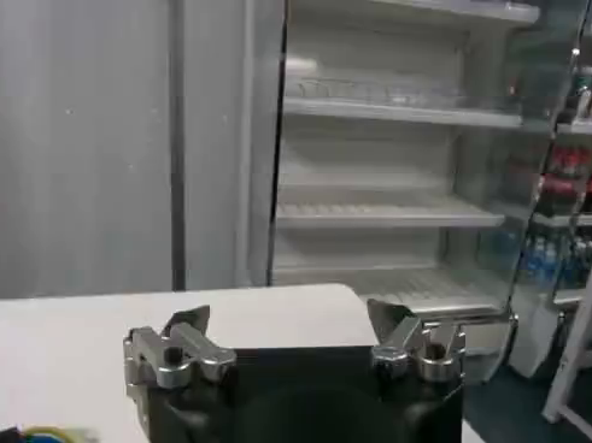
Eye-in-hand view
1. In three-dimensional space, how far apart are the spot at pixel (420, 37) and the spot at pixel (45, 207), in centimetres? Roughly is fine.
about 175 cm
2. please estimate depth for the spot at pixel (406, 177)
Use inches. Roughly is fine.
about 72 in
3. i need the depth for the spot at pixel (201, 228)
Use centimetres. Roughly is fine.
about 188 cm
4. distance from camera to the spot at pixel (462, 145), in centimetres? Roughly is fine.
about 181 cm
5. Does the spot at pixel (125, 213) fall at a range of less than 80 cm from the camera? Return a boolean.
false
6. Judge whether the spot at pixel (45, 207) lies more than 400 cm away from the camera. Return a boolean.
false
